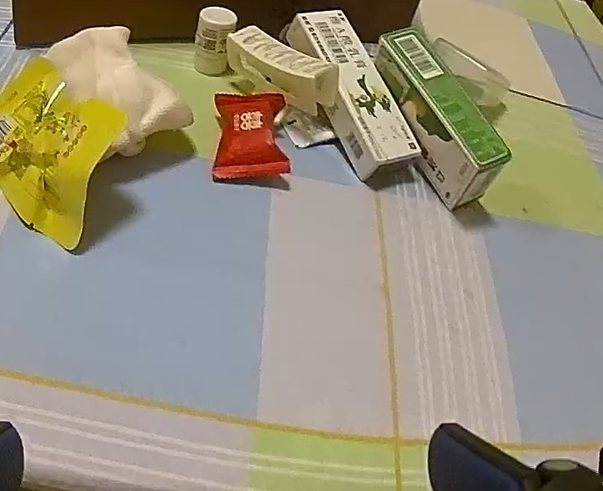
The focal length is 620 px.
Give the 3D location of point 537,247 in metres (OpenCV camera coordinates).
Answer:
(0.163, 0.000, 0.407)

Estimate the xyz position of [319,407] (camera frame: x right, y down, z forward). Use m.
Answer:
(0.009, 0.078, 0.293)

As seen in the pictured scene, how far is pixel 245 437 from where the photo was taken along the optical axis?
10.75 inches

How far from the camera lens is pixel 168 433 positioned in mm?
265

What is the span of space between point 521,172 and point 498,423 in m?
0.224

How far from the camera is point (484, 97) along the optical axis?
50.5cm

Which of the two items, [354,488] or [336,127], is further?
[336,127]

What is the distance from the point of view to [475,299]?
1.179 ft

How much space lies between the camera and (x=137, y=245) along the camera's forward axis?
0.327 m

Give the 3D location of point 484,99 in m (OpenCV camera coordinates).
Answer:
(0.158, -0.124, 0.508)

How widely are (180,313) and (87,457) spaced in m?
0.089

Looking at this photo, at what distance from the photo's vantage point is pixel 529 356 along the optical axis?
34.4 cm

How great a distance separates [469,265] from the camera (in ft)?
1.243

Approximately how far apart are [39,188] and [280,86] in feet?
0.565

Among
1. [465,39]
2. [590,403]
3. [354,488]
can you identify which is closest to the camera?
[354,488]

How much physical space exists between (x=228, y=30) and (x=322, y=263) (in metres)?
0.194

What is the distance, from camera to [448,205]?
410 millimetres

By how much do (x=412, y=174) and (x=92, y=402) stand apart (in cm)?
26.6

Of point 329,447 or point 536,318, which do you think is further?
point 536,318

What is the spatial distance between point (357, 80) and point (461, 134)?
82mm

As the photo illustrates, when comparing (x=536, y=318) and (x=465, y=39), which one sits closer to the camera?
(x=536, y=318)

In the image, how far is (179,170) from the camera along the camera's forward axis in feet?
1.223

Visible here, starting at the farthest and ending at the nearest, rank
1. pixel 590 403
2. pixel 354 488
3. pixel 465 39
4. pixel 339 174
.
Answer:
pixel 465 39 → pixel 339 174 → pixel 590 403 → pixel 354 488
